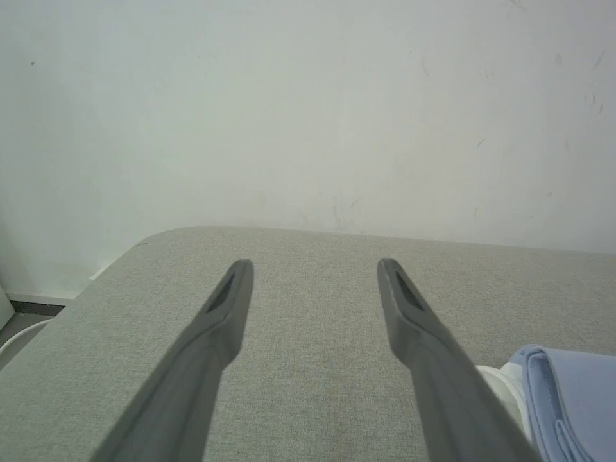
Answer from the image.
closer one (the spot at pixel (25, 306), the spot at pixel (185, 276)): spot at pixel (185, 276)
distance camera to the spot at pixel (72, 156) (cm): 62
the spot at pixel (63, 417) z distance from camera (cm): 22
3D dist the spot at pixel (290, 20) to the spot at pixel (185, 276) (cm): 41
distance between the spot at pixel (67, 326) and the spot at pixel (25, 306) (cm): 75
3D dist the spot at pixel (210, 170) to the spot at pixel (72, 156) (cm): 27
